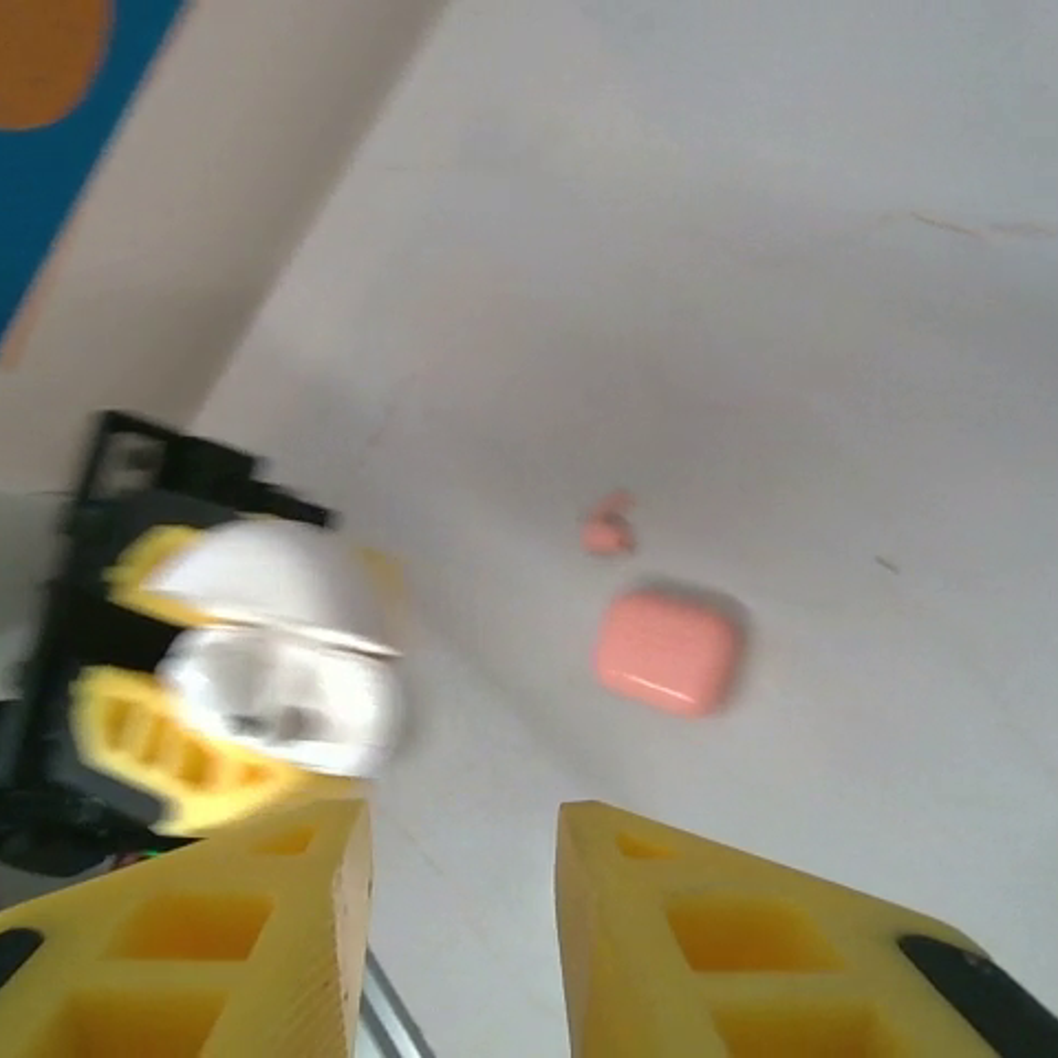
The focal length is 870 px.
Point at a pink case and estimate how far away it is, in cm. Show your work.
Position in the image: (668, 651)
Opposite edges: (600, 632), (731, 671)
Span in pixels = √((731 − 600)² + (671 − 632)²) = 137 px
Real span ≈ 5.5 cm
Depth = focal length × real span ÷ span in pixels = 870 × 5.5 ÷ 137 = 34.9 cm
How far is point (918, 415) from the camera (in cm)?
32.9
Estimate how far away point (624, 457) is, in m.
0.408
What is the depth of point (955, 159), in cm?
34.8
